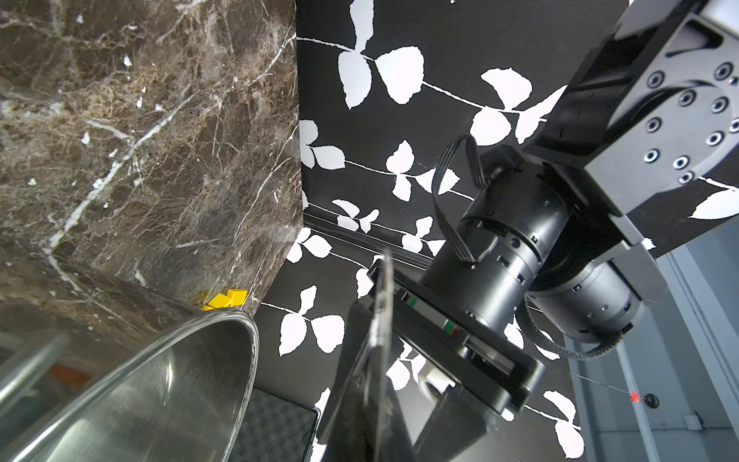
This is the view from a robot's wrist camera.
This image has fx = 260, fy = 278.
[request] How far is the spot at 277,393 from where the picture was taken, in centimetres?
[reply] 59.2 centimetres
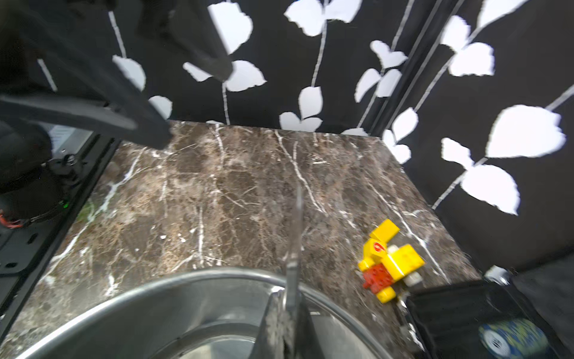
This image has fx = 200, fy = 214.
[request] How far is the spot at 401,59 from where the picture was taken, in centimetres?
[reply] 56.0 centimetres
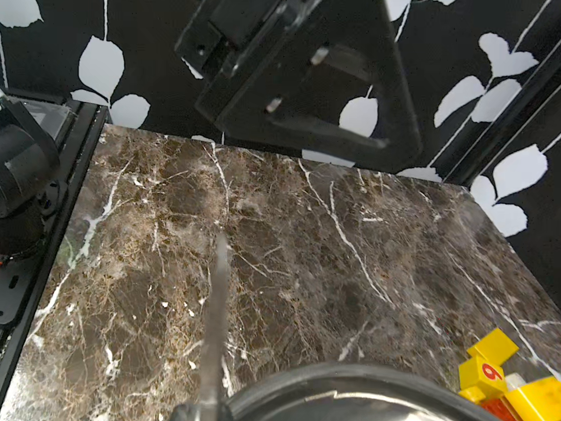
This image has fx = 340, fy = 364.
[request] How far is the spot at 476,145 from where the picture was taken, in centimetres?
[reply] 77.8 centimetres
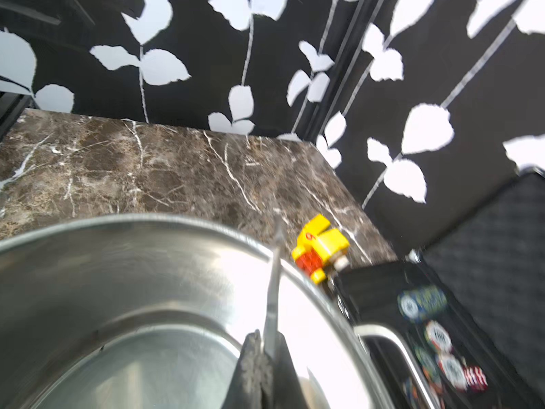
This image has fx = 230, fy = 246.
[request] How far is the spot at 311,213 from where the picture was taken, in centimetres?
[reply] 50.5 centimetres
